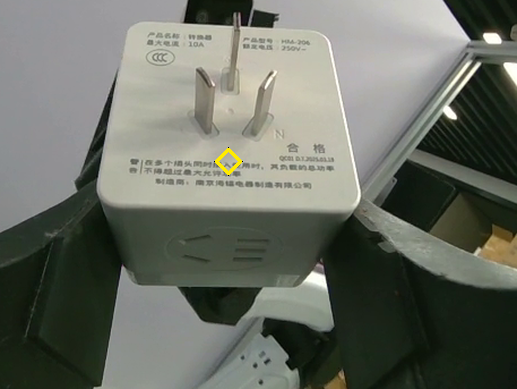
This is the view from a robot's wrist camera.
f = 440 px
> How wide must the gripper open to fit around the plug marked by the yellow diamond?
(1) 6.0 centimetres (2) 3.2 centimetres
(1)
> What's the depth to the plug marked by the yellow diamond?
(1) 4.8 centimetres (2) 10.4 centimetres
(2)
